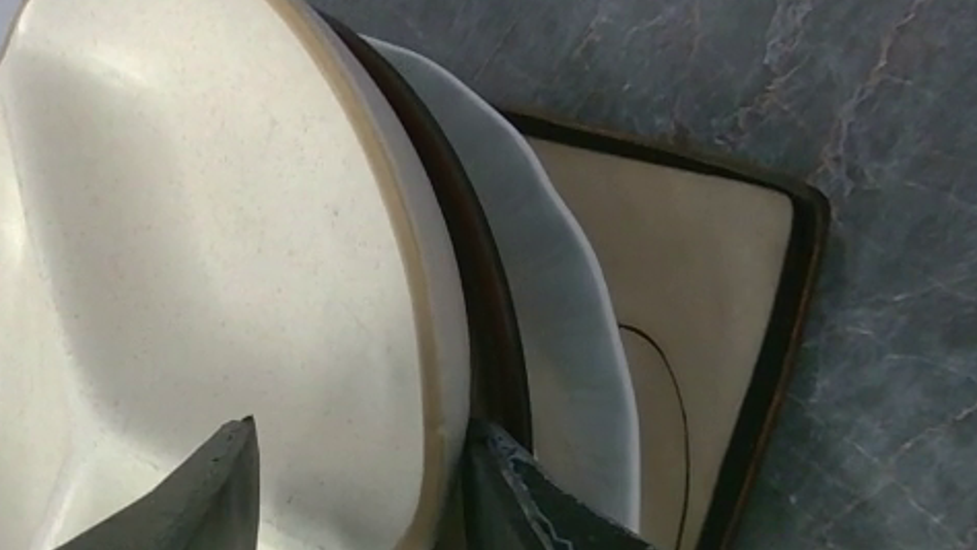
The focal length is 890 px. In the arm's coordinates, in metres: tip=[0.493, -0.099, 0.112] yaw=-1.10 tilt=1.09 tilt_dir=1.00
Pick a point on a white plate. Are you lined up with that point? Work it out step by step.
White plate: at (182, 272)
Going straight down, the gripper lands at: (359, 438)
Offset right in the image ≈ -0.048 m
Offset up in the image ≈ 0.029 m
Image right, in the arm's axes = (cos(yaw), sin(yaw)) = (cos(-1.10), sin(-1.10)) = (0.454, -0.891)
Image up, in the arm's axes = (-sin(yaw), cos(yaw)) = (0.891, 0.454)
Move = offset right × image right + offset up × image up = -0.048 × (0.454, -0.891) + 0.029 × (0.891, 0.454) = (0.004, 0.056) m
Target = tip + move = (0.493, -0.099) + (0.004, 0.056) = (0.497, -0.043) m
Length of the move = √(0.004² + 0.056²) = 0.056 m
Lined up (within 0.02 m)? 0.056 ≥ 0.02, so no
